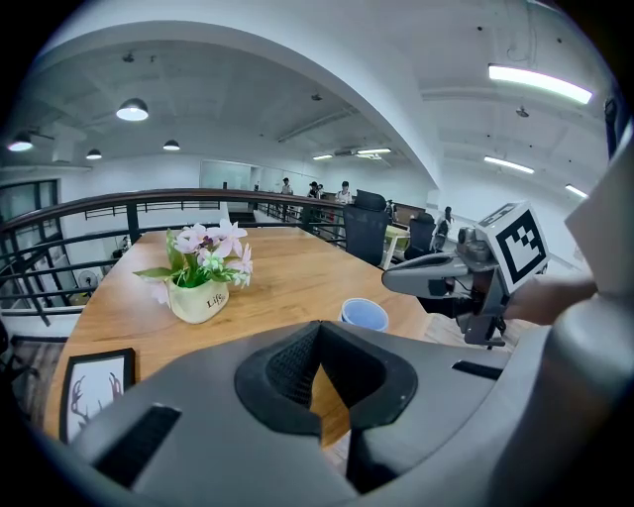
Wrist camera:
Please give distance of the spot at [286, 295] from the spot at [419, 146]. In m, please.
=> About 3.44 meters apart.
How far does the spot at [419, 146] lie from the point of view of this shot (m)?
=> Its depth is about 2.18 meters.
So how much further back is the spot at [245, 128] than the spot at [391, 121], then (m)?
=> 2.53 meters behind.
